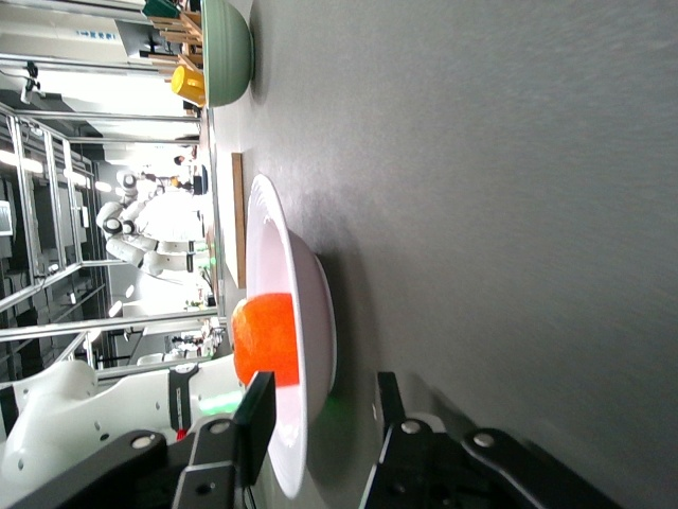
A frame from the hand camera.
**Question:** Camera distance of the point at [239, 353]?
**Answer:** ~26.5 cm.

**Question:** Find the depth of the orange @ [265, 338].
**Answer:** ~25.4 cm.

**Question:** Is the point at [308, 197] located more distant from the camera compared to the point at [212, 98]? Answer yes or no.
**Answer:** No.

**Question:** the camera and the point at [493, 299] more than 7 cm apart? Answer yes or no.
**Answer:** Yes.

